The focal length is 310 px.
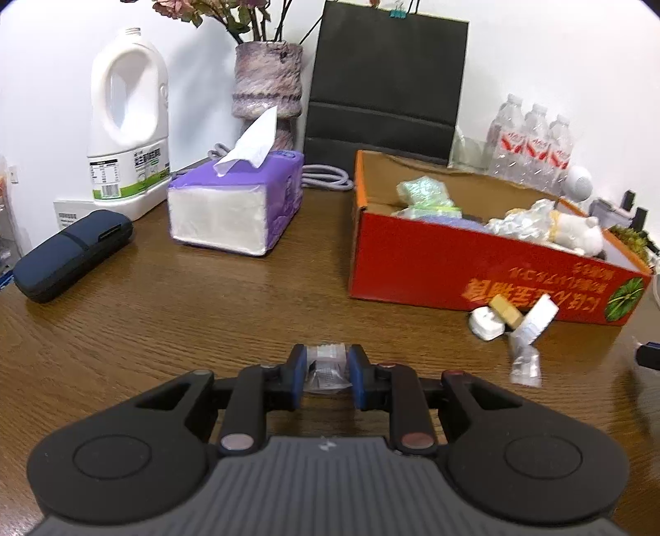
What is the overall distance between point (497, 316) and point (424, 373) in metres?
0.083

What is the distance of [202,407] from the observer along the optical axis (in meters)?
0.079

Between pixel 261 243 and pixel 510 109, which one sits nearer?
pixel 261 243

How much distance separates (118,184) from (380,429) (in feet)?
1.157

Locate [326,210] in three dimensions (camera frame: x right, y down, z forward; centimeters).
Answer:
(-0.2, -8.4, 38.4)

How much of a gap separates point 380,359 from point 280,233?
167mm

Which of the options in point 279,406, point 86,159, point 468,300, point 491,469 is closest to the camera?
point 491,469

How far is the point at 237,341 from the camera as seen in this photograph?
18.7 cm

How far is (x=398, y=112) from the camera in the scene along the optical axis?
459 millimetres

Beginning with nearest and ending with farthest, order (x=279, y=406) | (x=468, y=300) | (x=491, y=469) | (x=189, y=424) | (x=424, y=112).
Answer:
(x=491, y=469)
(x=189, y=424)
(x=279, y=406)
(x=468, y=300)
(x=424, y=112)

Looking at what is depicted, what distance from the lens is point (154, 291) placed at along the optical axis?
0.218 metres

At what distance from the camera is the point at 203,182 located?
241mm

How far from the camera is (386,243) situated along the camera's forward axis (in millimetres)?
208

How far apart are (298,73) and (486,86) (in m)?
0.383

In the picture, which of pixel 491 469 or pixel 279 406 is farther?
pixel 279 406

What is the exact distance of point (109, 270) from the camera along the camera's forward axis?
9.22 inches

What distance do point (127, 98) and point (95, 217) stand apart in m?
0.158

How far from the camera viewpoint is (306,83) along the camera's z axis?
0.516 meters

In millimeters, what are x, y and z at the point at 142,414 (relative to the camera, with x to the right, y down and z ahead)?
(-46, 34, 61)

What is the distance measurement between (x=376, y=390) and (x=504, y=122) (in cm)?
62.3

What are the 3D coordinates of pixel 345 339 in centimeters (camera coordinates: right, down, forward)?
(1.1, 4.1, 19.8)

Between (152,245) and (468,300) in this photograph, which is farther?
(152,245)

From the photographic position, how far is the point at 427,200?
1.152ft
